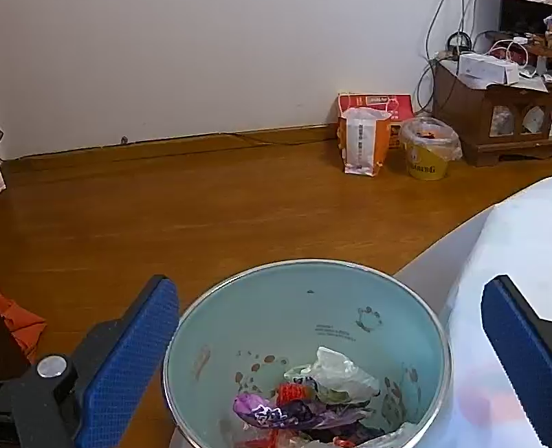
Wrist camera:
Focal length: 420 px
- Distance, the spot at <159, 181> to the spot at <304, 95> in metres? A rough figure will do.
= 0.8
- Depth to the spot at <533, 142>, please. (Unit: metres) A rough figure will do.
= 1.8
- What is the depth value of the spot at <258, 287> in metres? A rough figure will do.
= 0.4
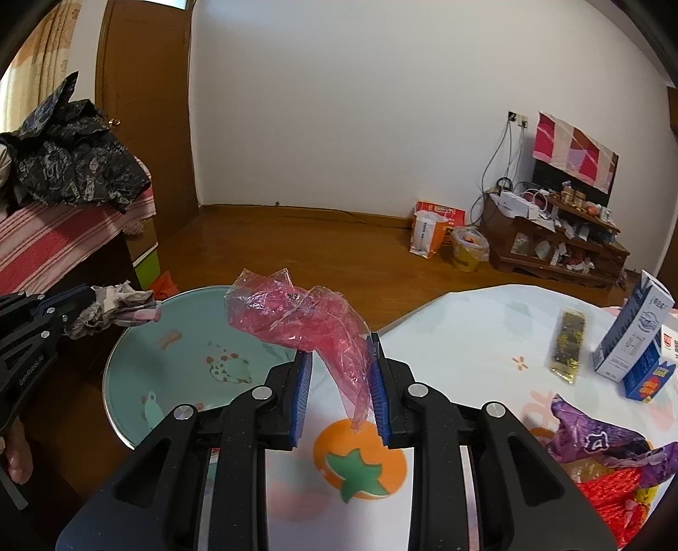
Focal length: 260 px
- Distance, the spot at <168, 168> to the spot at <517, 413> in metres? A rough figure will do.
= 2.2
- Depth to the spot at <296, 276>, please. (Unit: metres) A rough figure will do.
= 1.4
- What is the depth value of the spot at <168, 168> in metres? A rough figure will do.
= 1.6
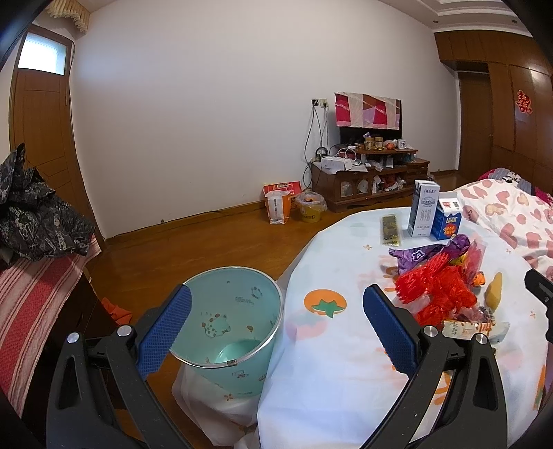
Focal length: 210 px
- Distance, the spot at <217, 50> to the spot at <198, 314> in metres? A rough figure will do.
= 2.1
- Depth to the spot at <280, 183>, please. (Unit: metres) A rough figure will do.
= 2.1
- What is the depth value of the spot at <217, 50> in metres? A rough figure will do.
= 1.4
